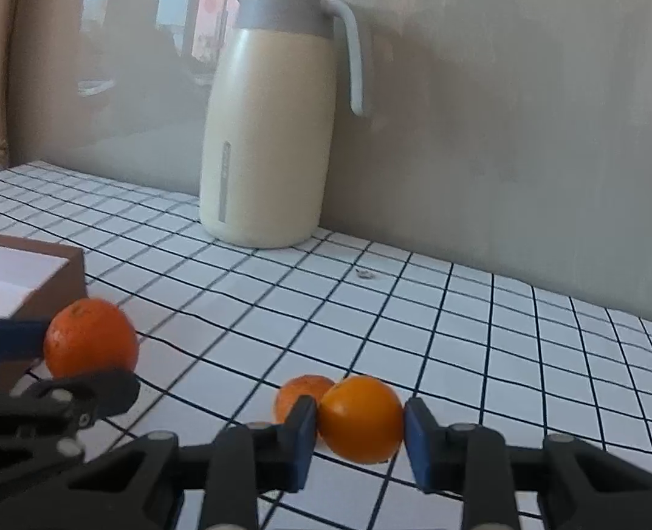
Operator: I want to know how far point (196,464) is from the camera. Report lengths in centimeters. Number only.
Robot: 8.5
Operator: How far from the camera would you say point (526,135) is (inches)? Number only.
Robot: 17.3
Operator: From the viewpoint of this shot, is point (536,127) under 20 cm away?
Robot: no
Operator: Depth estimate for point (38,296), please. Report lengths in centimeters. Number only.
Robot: 26.3
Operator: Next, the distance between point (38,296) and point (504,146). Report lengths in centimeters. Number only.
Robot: 45.4
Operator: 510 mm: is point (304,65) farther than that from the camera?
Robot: no
